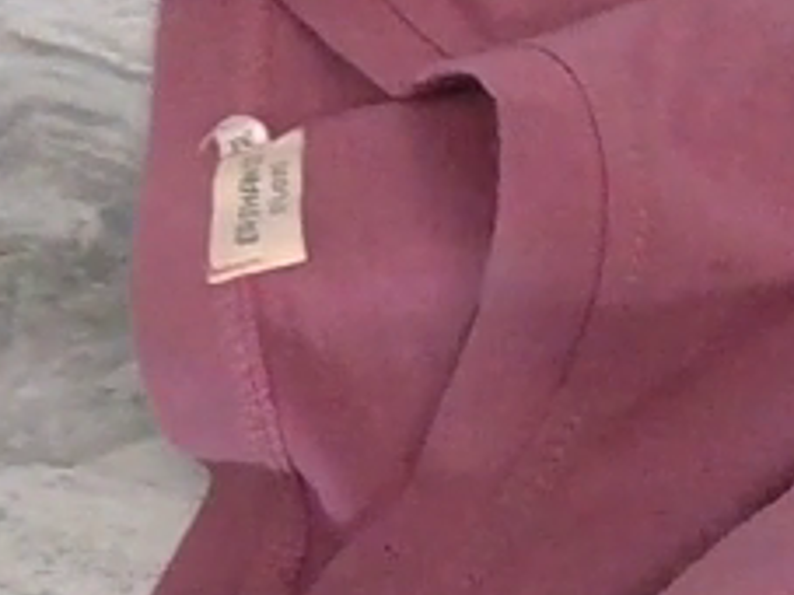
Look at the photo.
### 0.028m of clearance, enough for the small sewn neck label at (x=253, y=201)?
Yes

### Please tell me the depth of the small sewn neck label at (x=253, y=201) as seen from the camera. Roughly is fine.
25cm

